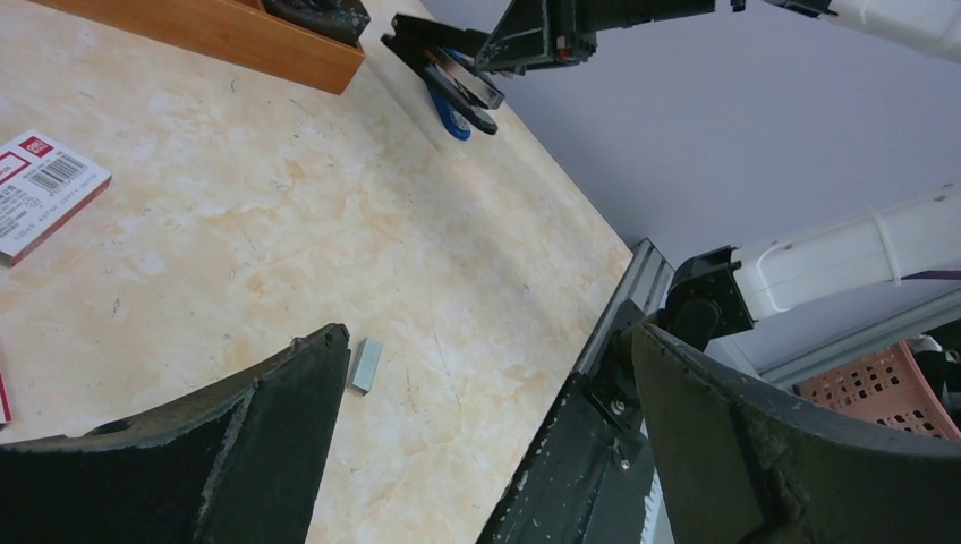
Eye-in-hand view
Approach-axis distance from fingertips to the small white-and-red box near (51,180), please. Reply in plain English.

The axial distance from the jaws to the small white-and-red box near (51,180) is 10.8 centimeters.

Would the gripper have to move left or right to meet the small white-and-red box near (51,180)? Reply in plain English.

In the photo, the small white-and-red box near (51,180) is found to the left of the gripper.

